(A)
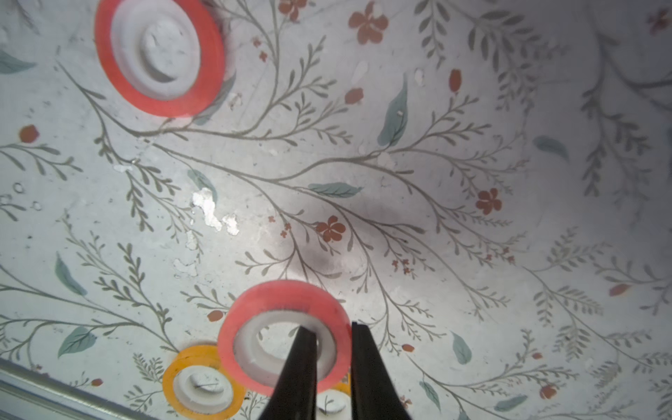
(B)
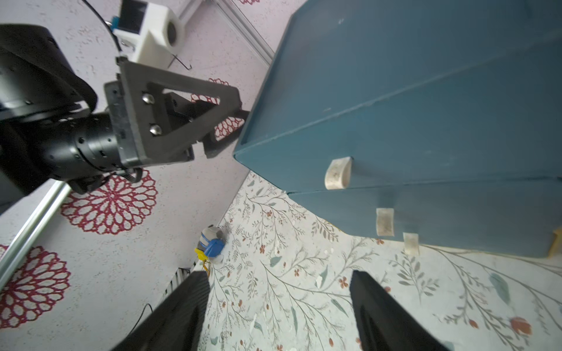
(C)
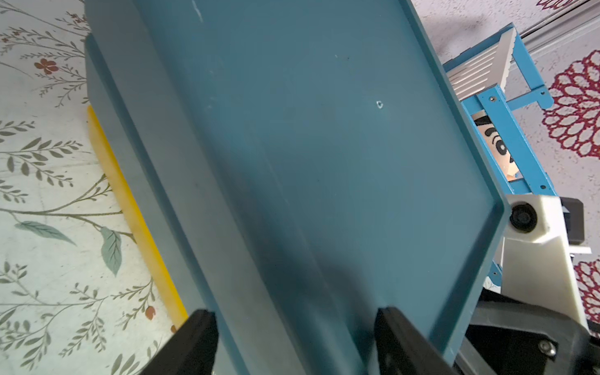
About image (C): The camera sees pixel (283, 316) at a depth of 8 centimeters.
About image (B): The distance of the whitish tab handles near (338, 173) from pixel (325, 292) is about 24 centimeters.
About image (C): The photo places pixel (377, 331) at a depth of 10 centimeters.
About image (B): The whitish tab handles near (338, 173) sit 13 centimeters from the camera.
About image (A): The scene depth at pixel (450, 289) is 15 centimeters.
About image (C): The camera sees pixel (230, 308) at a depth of 11 centimeters.
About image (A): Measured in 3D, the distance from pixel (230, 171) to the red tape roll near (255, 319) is 7 centimeters.
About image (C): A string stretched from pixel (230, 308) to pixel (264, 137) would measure 7 centimeters.
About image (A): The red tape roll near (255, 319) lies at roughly 9 centimeters from the camera.
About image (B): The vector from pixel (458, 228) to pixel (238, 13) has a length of 70 centimeters.
